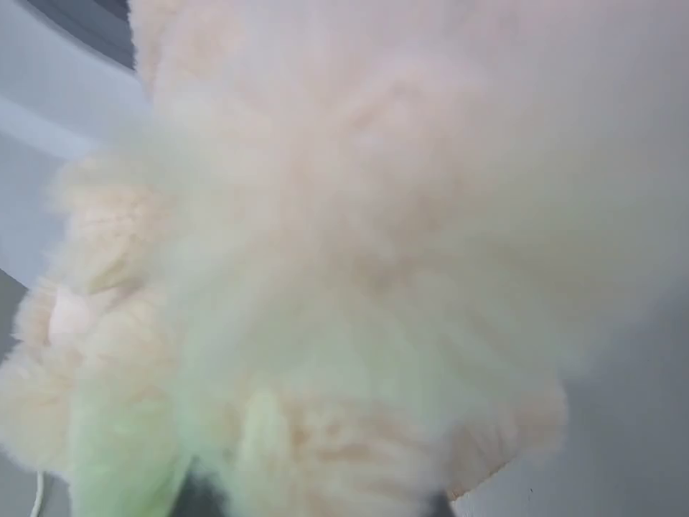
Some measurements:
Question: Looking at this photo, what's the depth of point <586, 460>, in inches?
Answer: 16.5 inches.

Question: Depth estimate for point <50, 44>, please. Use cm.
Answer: 19.8 centimetres.

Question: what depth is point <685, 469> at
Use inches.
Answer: 16.3 inches.

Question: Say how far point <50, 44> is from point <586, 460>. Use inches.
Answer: 25.1 inches.

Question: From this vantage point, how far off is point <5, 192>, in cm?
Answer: 25.0 centimetres.

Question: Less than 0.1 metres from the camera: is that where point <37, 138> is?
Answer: No.

